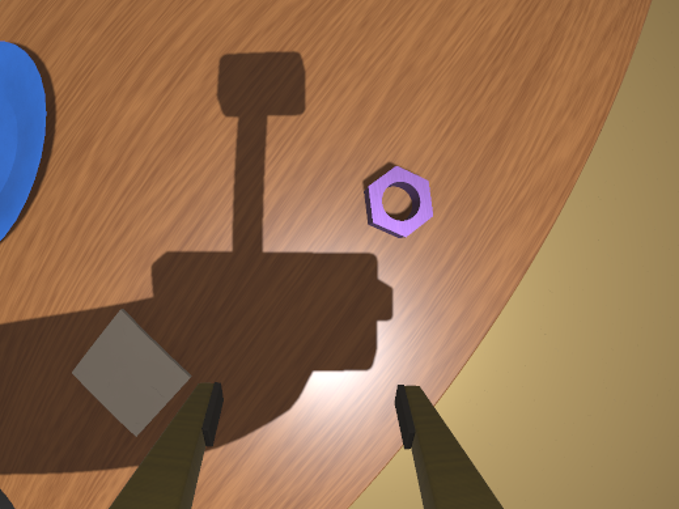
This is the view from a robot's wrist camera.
1. Under 56 cm from the camera, the tile at (130, 373)?
A. Yes
B. No
A.
2. Calculate the distance from the tile at (130, 373) to the nut at (416, 198).
A. 22.6 cm
B. 13.5 cm
C. 8.1 cm
A.
3. In three-dimensional space, how far apart are the spot at pixel (471, 7) and the spot at pixel (153, 49)?
A. 52.7 cm
B. 24.4 cm
B.
